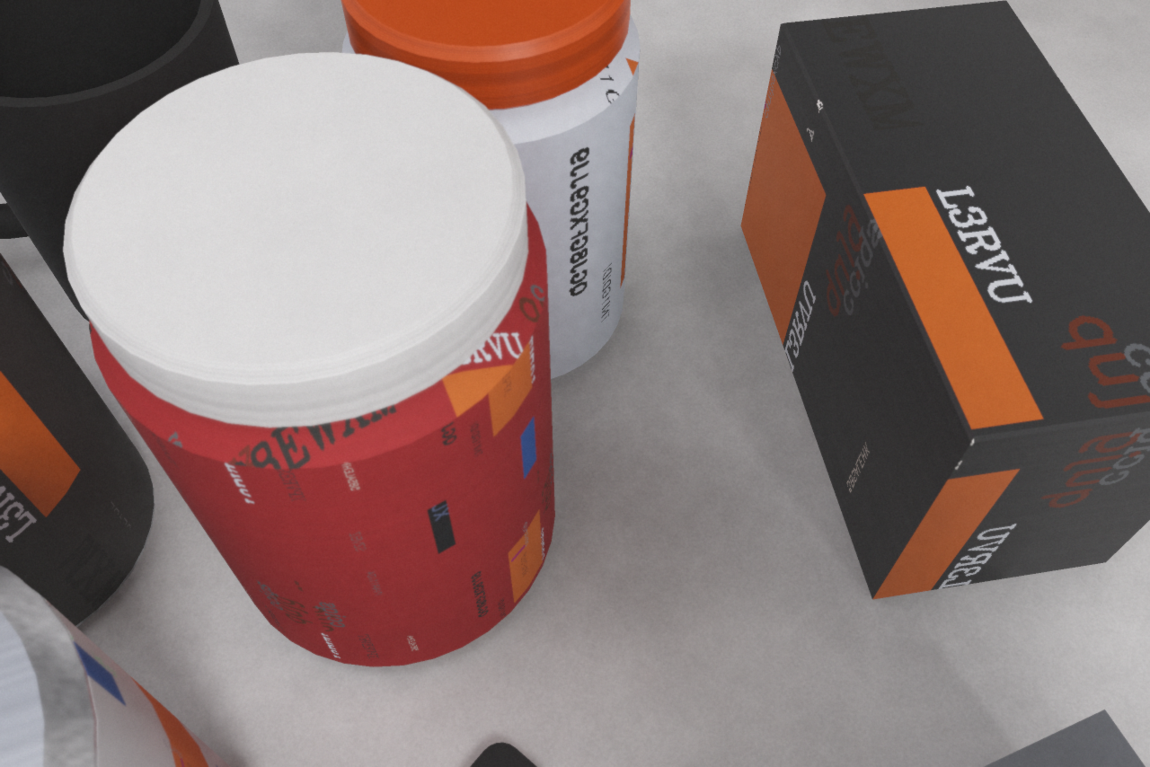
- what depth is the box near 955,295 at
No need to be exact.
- approximately 8 inches
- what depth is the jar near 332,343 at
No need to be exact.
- approximately 6 inches
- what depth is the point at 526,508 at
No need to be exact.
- approximately 8 inches
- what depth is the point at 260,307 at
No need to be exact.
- approximately 6 inches
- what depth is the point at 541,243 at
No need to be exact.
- approximately 7 inches
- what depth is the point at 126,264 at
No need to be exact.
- approximately 6 inches
